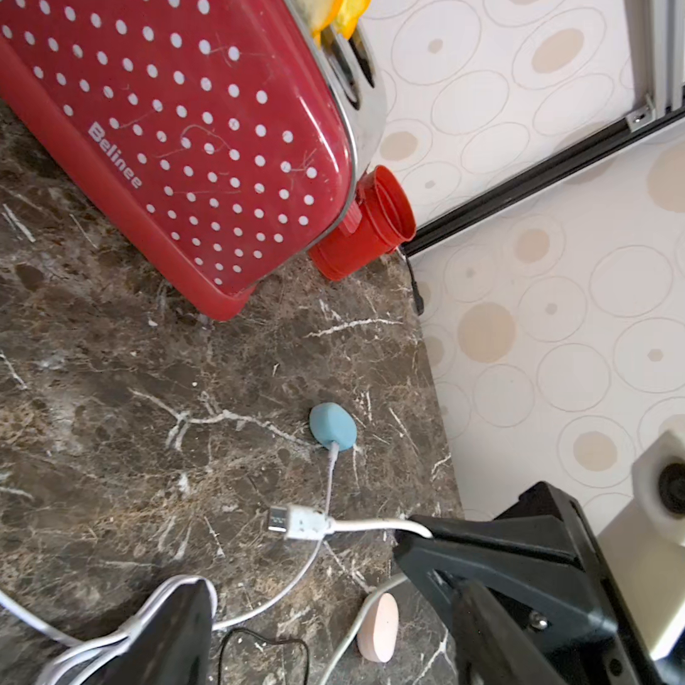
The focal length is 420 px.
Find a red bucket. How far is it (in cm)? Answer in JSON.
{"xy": [376, 227], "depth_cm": 50.0}
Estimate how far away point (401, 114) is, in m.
0.600
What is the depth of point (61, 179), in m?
0.313
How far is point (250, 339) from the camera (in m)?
0.422
